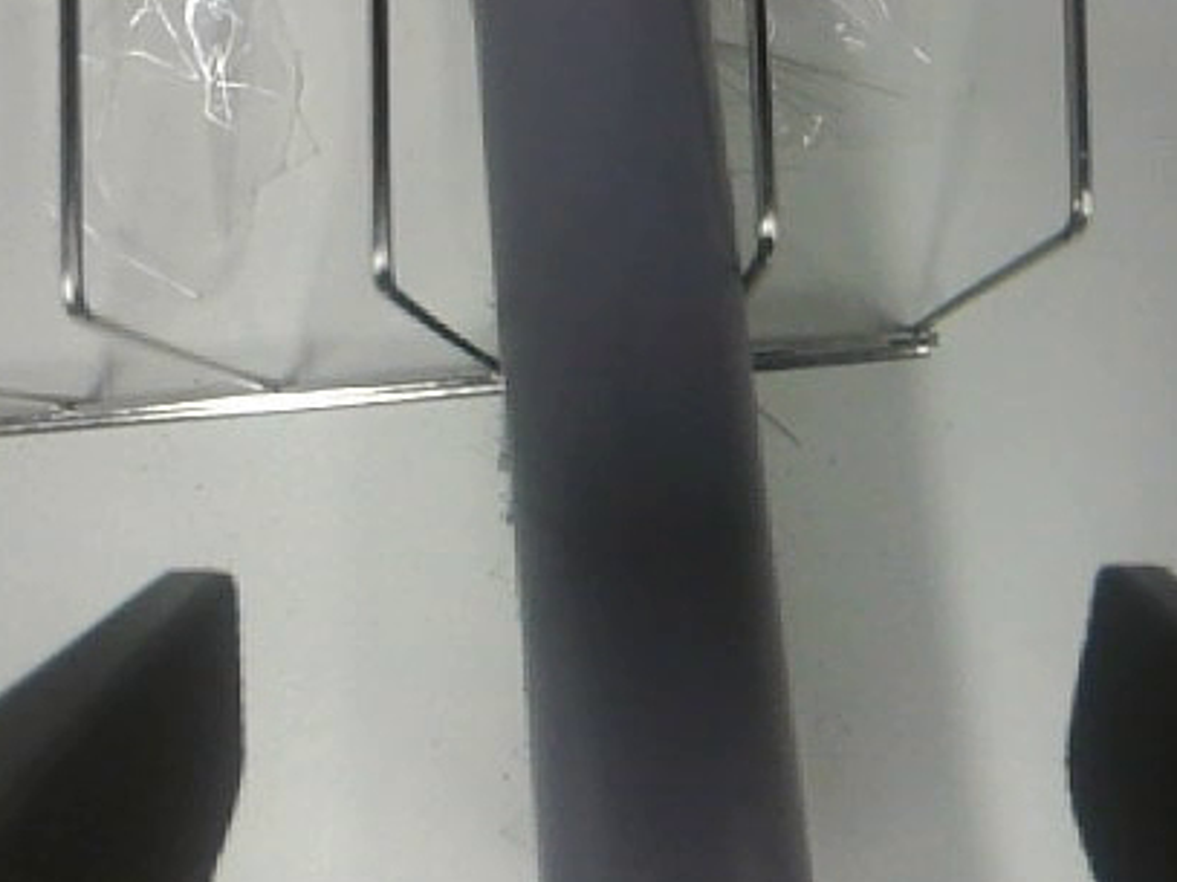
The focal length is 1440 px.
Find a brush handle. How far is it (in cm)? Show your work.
Pixel: (614, 374)
Edges: (504, 357), (746, 333)
Size in the image = √((746 − 504)² + (357 − 333)²) = 243 px
Real size ≈ 2.8 cm
Depth = focal length × real size ÷ size in the image = 1440 × 2.8 ÷ 243 = 16.6 cm
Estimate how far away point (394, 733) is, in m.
0.25
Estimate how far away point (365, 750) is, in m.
0.25
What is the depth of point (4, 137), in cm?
26.0
